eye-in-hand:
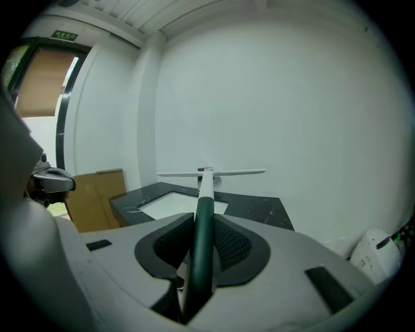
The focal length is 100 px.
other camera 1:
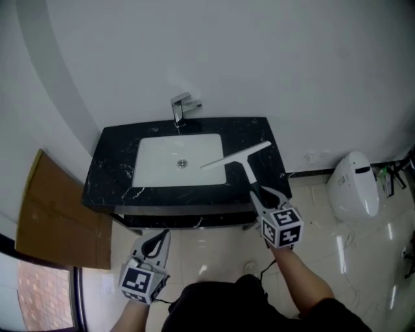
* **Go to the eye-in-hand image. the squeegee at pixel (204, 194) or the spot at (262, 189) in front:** the squeegee at pixel (204, 194)
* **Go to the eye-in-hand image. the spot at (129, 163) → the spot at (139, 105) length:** 556 millimetres
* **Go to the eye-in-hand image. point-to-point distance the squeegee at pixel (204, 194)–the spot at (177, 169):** 738 millimetres
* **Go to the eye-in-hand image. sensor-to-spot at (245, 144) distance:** 557 millimetres
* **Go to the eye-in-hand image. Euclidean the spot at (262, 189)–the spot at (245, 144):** 295 millimetres
